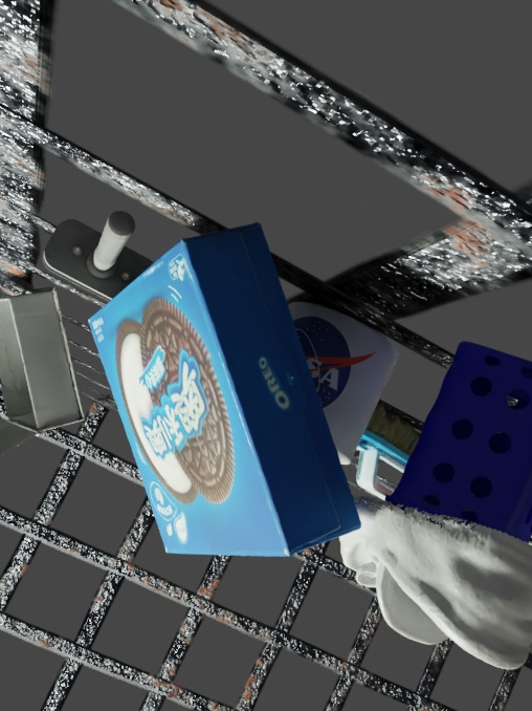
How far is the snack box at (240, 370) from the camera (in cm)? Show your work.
Endpoints: (175, 243), (280, 557)
True size ≈ 22.7 cm
Size in pixels = √((280 − 175)² + (557 − 243)²) = 331 px
Focal length ≈ 960 px
Distance from the camera = focal length × true size / size in pixels = 960 × 22.7 / 331 = 65.8 cm
